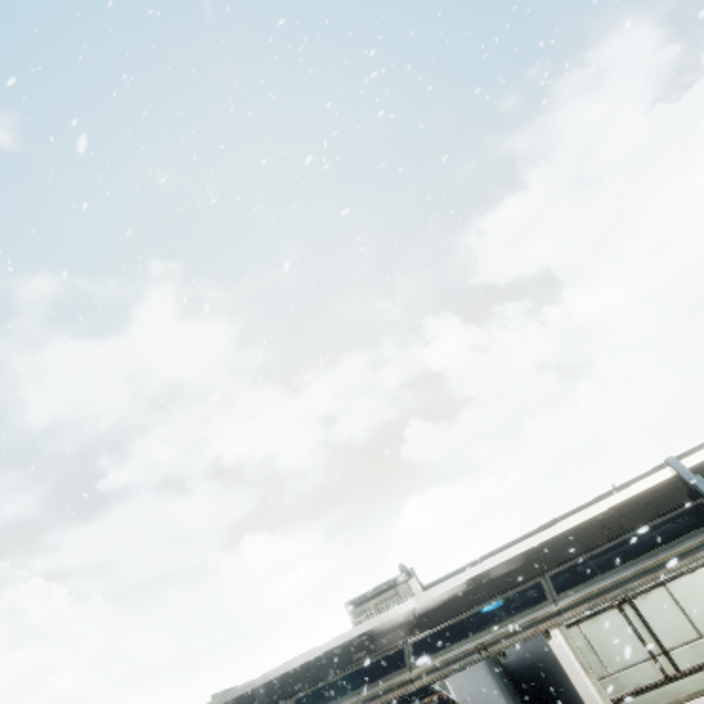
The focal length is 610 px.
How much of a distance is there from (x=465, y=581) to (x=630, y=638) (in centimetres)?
470

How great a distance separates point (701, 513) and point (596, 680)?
6643 millimetres

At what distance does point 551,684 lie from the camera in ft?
42.3

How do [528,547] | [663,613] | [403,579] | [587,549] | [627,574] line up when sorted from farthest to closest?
[403,579], [528,547], [587,549], [627,574], [663,613]

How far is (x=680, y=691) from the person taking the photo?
39.5 ft

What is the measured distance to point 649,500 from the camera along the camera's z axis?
15289 mm

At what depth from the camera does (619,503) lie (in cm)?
1576

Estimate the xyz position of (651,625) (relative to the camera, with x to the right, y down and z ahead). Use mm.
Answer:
(5397, 5140, 12435)

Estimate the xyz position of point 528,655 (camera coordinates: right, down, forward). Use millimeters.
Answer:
(3416, 6236, 13150)

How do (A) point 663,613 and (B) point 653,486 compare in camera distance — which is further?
(B) point 653,486

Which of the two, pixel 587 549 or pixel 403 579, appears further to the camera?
pixel 403 579

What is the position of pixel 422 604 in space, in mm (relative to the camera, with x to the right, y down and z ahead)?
(1676, 6809, 16775)

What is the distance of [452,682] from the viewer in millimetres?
12757

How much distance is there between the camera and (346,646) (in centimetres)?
1711

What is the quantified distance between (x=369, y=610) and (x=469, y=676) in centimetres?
770

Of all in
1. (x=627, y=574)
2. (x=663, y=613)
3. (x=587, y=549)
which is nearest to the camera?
(x=663, y=613)

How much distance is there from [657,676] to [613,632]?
2.99 ft

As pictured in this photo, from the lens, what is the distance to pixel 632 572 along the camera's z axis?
43.4 ft

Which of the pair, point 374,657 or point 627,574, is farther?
point 374,657

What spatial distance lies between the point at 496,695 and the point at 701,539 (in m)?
5.01

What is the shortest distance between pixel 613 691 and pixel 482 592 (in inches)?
152

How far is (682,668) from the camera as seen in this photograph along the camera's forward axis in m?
12.1

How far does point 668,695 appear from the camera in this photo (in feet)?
39.7
